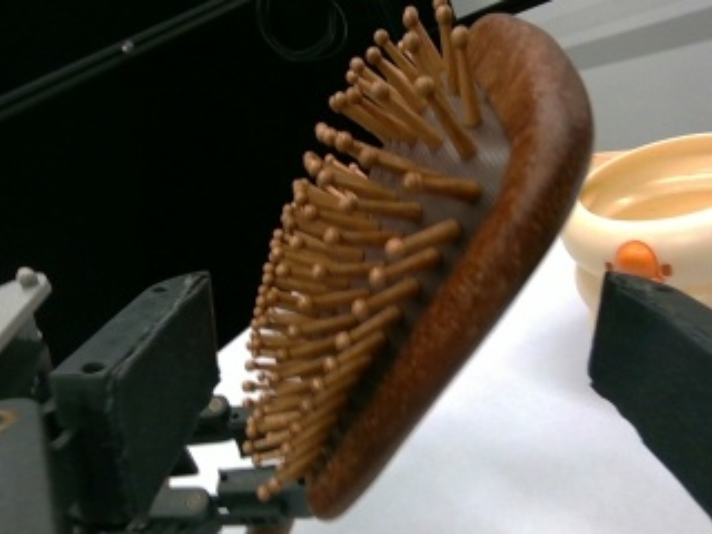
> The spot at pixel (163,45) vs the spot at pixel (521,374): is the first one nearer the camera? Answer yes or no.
no
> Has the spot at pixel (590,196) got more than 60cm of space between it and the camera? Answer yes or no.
no
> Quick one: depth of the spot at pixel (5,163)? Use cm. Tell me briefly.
The distance between the lens and the spot at pixel (5,163) is 104cm.
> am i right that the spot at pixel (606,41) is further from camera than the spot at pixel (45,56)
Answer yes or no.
yes
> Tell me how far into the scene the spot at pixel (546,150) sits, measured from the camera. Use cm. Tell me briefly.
The range from the camera to the spot at pixel (546,150) is 7cm.
